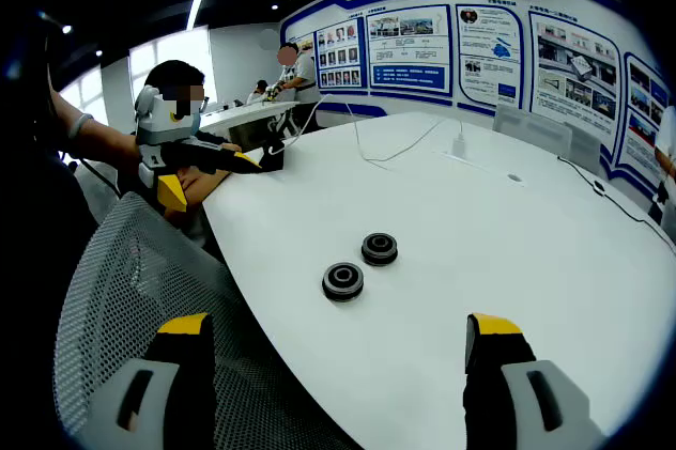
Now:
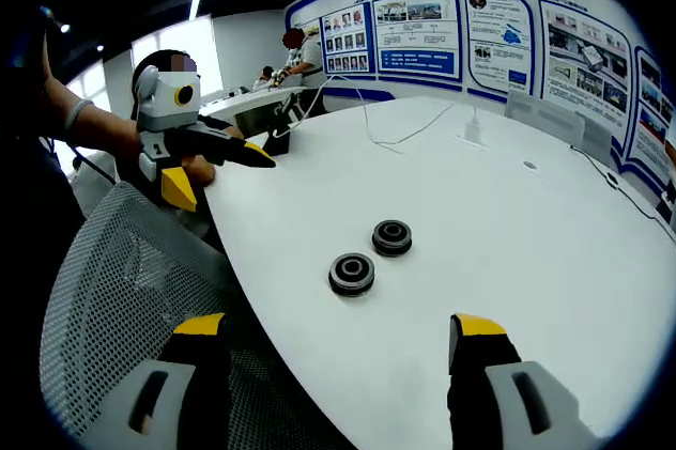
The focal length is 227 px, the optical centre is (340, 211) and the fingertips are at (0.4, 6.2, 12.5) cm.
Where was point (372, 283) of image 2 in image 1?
[362, 289]
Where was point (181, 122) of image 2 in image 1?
[176, 136]
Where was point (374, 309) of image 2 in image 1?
[366, 313]
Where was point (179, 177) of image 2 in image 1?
[172, 183]
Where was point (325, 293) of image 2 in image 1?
[319, 298]
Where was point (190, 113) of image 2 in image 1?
[185, 129]
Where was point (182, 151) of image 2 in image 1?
[178, 163]
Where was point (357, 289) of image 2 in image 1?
[348, 294]
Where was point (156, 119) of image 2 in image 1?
[154, 133]
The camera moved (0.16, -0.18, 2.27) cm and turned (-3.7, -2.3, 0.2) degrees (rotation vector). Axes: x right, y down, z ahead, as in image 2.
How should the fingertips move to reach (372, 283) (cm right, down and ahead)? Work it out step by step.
Match in image 1: (362, 289)
Lens distortion: too large to triangulate
Depth by eye ~ 20.4 cm
Right of the camera ~ 3.1 cm
Down from the camera ~ 6.7 cm
From the fingertips = (right, down, depth) - fingertips = (3.1, 6.7, 20.4) - (0.4, 6.2, 12.5) = (2.7, 0.5, 7.9) cm
If I closed now, would that point be between the fingertips? no
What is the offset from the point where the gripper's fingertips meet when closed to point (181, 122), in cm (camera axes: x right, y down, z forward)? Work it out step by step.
Match in image 1: (176, 136)
Lens distortion: too large to triangulate
Depth by eye ~ 20.4 cm
Right of the camera ~ -18.7 cm
Down from the camera ~ -10.6 cm
From the fingertips = (right, down, depth) - fingertips = (-18.7, -10.6, 20.4) - (0.4, 6.2, 12.5) = (-19.1, -16.8, 7.9) cm
If I closed now, would that point be between the fingertips? no
